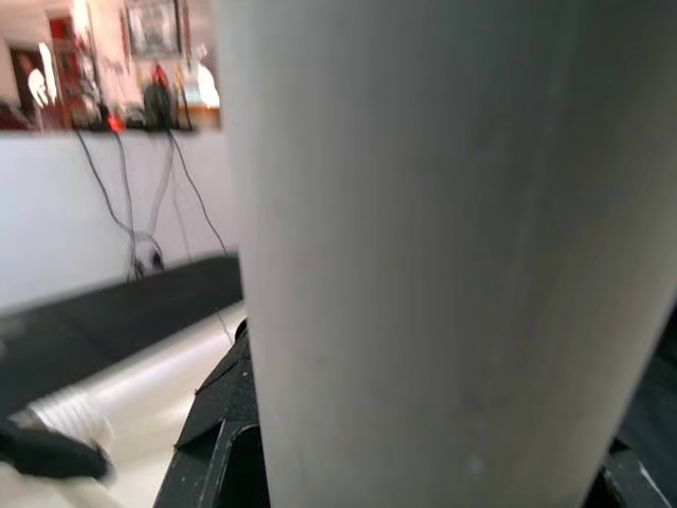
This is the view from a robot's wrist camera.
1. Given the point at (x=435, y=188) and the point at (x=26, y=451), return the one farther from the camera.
the point at (x=26, y=451)
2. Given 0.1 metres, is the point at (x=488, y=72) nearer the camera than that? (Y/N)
Y
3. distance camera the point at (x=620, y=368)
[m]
0.055 metres
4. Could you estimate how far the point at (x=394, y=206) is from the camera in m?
0.046 metres
